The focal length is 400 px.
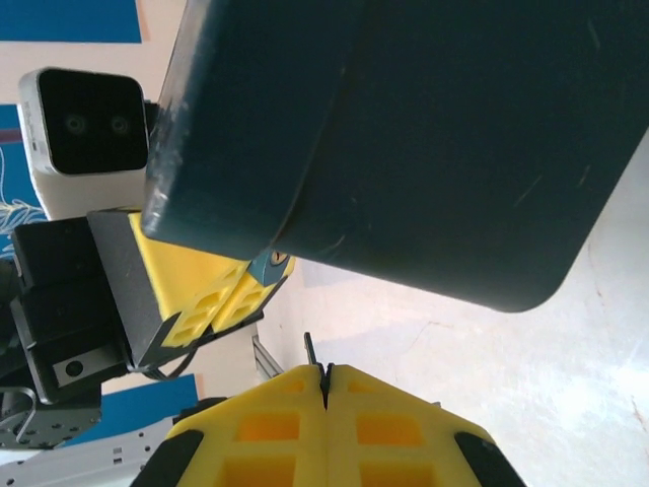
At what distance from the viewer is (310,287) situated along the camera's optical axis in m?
0.391

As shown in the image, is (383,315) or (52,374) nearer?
(52,374)

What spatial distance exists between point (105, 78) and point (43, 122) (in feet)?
0.107

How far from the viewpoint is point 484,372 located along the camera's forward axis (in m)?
0.168

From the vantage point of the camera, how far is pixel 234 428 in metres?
0.065

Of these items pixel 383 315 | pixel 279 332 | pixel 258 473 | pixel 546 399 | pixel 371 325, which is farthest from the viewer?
pixel 279 332

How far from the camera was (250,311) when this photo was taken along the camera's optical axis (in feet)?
0.557

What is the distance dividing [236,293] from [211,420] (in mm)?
77

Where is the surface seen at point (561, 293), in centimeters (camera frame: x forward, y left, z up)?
(12.8, -7.7, -1.6)

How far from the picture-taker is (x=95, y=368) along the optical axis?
0.157 m

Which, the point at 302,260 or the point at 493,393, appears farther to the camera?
the point at 302,260

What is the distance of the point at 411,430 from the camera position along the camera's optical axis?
6.9 centimetres

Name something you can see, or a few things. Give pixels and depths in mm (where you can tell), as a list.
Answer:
- key (312, 357)
- padlock (267, 270): 132 mm

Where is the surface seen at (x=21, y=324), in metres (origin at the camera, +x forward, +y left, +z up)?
(0.145, 0.110, -0.030)

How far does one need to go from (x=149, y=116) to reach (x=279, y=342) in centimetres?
45.5

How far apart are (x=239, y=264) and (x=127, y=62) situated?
0.794 metres

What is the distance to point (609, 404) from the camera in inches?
4.64

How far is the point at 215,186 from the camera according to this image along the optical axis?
0.178ft
